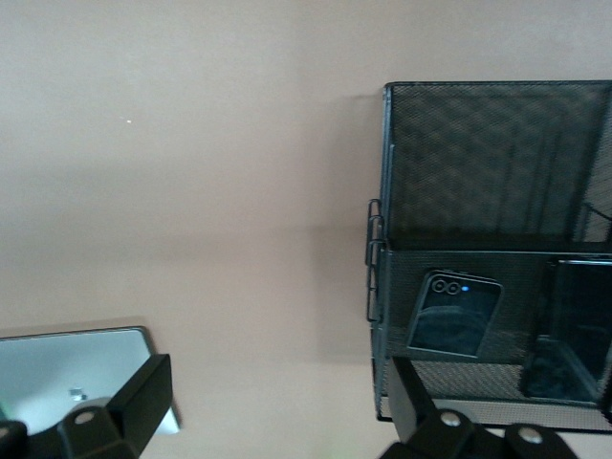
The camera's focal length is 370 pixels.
the small black phone at pixel [457, 301] L-R distance from jaws: right 15 cm
